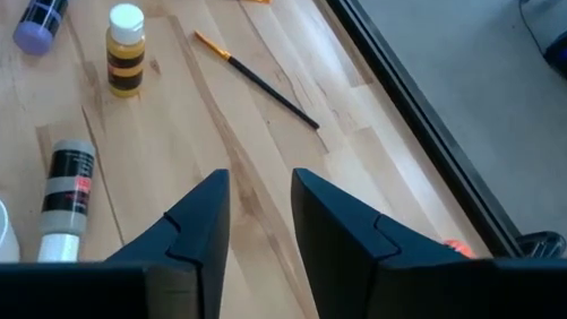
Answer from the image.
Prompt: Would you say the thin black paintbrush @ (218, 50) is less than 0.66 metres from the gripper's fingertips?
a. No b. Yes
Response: b. Yes

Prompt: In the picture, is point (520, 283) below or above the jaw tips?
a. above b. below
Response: b. below

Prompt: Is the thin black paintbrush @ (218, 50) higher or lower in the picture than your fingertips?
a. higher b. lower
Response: a. higher

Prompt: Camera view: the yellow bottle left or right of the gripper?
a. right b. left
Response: b. left

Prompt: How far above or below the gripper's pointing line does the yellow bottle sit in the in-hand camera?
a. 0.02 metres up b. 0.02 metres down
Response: a. 0.02 metres up

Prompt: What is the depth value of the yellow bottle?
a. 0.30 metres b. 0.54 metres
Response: a. 0.30 metres

